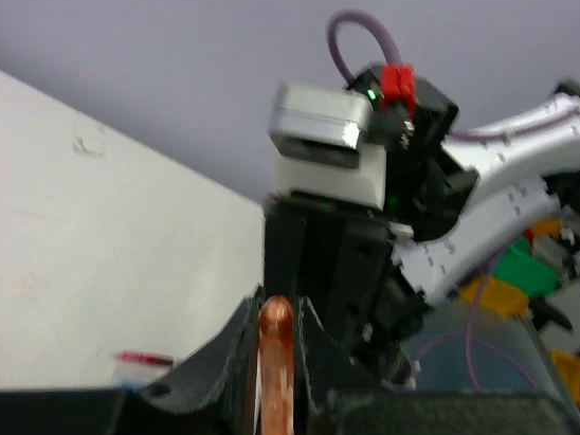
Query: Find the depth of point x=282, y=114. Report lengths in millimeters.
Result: 177 millimeters
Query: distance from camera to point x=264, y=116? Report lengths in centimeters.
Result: 74.4 centimeters
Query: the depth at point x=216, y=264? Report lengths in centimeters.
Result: 59.8 centimeters
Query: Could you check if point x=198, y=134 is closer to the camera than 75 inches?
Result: yes
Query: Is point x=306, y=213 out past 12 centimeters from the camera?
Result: yes
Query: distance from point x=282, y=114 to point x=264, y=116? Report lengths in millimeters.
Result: 585 millimeters
